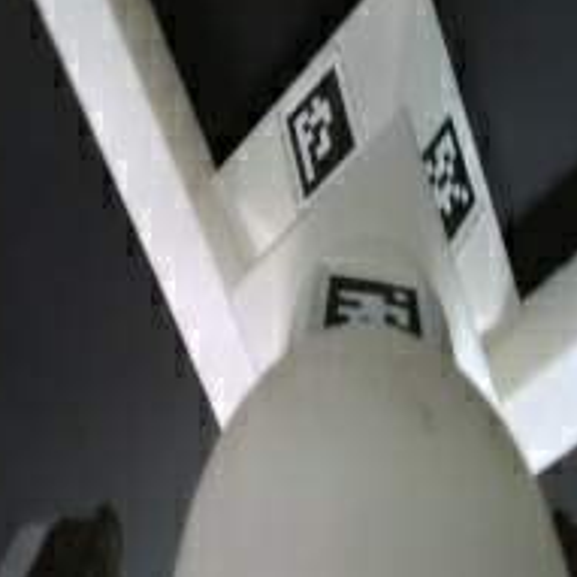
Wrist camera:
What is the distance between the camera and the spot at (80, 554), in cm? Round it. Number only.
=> 8
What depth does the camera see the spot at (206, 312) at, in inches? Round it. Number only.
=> 7
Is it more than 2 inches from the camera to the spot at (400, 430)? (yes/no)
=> yes
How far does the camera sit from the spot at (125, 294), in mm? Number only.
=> 208
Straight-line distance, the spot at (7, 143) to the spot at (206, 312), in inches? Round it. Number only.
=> 4
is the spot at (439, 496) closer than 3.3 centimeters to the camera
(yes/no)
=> no
